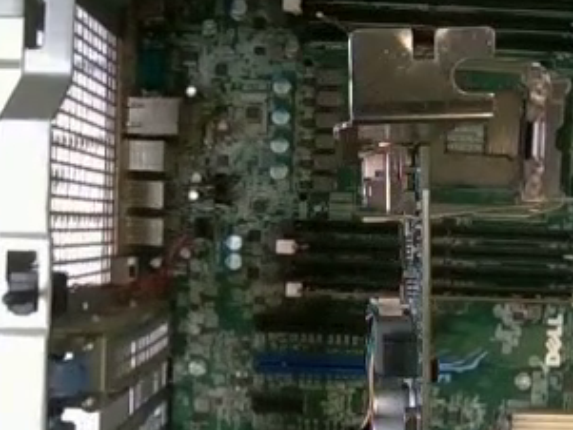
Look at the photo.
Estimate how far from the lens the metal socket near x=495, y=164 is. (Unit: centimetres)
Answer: 36.7 cm.
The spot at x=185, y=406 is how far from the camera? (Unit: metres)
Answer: 0.380 m.
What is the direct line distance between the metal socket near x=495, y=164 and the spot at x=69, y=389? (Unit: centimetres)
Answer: 22.4 cm.
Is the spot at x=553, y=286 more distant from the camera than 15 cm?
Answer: Yes.
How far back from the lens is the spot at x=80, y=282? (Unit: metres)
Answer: 0.300 m.
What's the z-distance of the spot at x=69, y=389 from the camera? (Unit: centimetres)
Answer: 26.0 cm.
